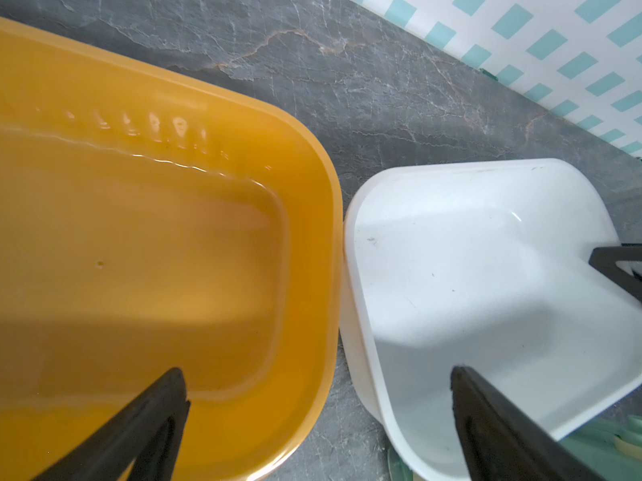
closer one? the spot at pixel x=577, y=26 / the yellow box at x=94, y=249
The yellow box at x=94, y=249.
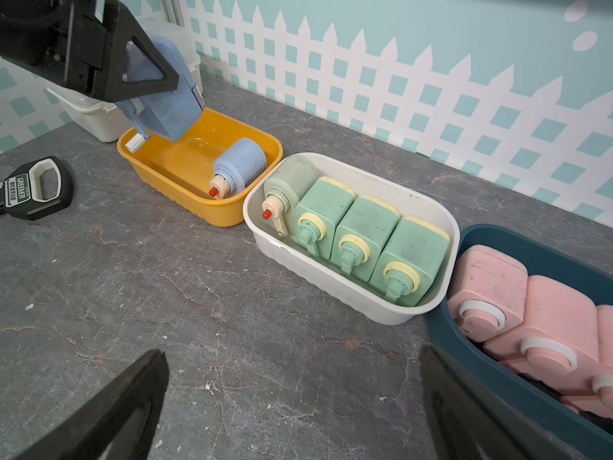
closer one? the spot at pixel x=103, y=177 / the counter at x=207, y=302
The counter at x=207, y=302.
